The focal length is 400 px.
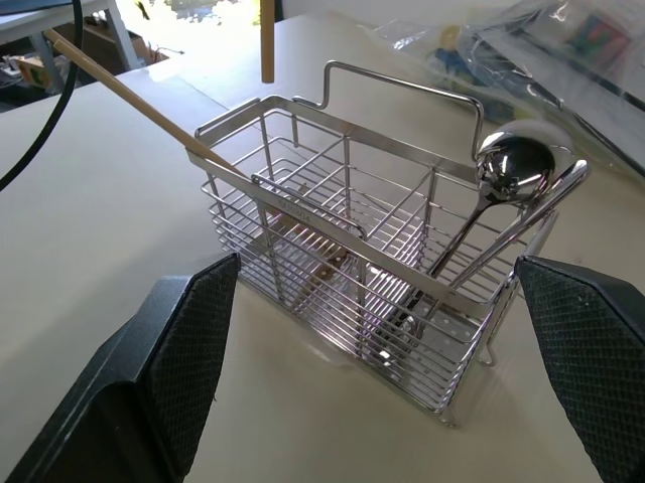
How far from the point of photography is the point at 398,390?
0.27m

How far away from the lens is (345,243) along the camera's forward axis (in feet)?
0.66

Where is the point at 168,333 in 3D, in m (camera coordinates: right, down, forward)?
(-0.024, 0.015, 0.065)

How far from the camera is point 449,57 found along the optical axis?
510 mm

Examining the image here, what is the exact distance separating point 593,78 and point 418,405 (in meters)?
0.44

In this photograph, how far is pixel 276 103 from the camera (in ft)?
0.95

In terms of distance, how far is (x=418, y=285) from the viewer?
18.1 centimetres

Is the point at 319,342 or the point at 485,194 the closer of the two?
the point at 485,194

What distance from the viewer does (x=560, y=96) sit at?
17.49 inches

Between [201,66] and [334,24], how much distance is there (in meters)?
0.33

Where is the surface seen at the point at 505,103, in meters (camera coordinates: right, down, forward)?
(0.218, -0.161, 0.460)

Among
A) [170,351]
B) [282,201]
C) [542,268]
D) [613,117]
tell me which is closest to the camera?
[170,351]

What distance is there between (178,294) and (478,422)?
0.24 m

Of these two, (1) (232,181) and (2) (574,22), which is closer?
(1) (232,181)

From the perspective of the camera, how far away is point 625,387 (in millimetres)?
64

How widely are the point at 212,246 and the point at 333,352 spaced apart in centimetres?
15.5

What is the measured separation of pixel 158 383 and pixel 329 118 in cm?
23.8

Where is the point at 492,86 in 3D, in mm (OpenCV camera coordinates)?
(208, -185, 471)

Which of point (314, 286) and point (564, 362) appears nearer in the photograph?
point (564, 362)

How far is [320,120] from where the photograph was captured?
27.6 cm

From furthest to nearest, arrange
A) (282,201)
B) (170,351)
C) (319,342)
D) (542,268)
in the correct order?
(319,342)
(282,201)
(542,268)
(170,351)

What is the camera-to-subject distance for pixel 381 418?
261 millimetres

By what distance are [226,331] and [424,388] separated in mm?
215
